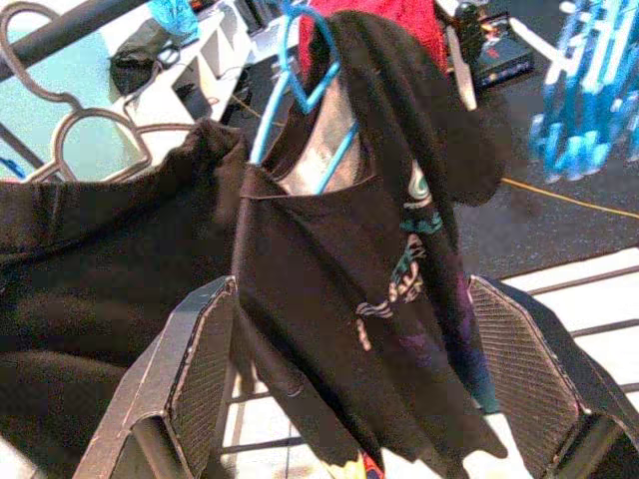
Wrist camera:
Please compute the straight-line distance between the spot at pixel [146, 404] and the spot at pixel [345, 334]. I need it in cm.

approx 35.5 cm

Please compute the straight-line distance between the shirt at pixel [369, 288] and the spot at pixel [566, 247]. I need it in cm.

approx 74.5 cm

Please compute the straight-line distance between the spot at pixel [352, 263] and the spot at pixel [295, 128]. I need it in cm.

approx 13.4 cm

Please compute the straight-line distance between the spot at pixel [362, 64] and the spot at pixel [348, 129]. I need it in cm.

approx 5.5 cm

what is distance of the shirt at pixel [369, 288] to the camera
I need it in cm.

I'd say 40.8 cm.

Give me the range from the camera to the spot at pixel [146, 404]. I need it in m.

Maybe 0.070 m.

